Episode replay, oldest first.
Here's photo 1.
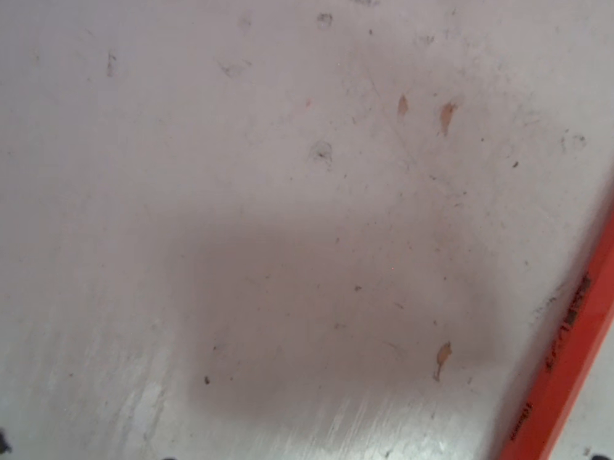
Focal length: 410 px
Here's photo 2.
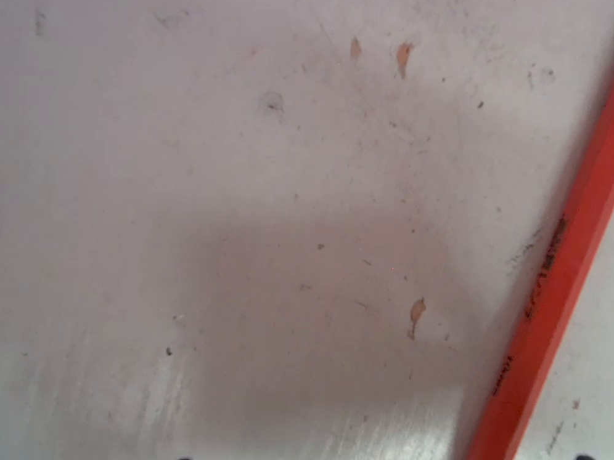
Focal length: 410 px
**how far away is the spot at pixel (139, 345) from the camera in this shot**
4.4 inches

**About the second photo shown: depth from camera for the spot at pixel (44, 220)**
4.4 inches

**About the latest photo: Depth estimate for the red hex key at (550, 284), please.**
3.9 inches

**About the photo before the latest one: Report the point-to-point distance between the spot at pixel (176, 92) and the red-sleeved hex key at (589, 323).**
4.8 inches

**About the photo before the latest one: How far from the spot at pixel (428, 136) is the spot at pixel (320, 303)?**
2.0 inches

